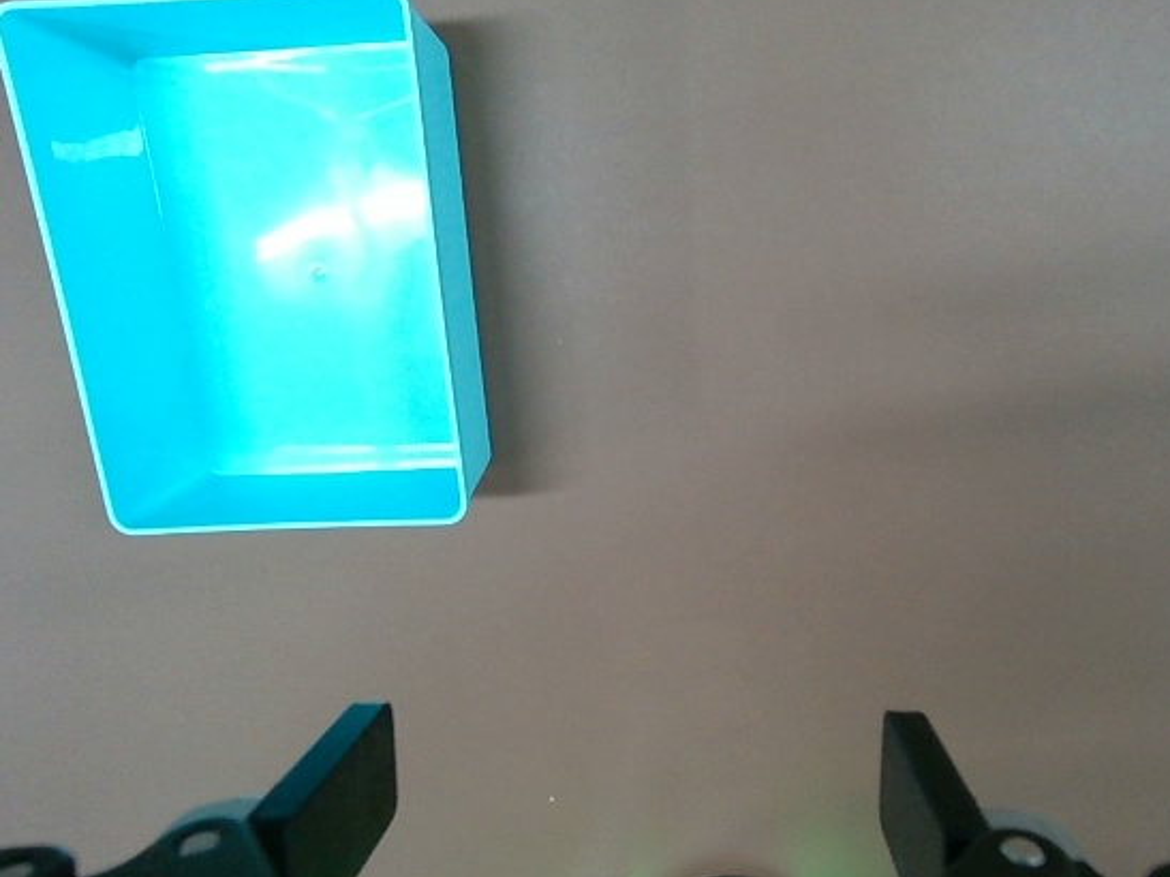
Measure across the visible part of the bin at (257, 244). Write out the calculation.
Real size ≈ 26.0 cm
Edges: (55, 281), (468, 237)
Size in pixels = √((468 − 55)² + (281 − 237)²) = 415 px
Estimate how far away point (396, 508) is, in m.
0.566
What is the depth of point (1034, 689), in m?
0.671
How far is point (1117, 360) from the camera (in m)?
0.603
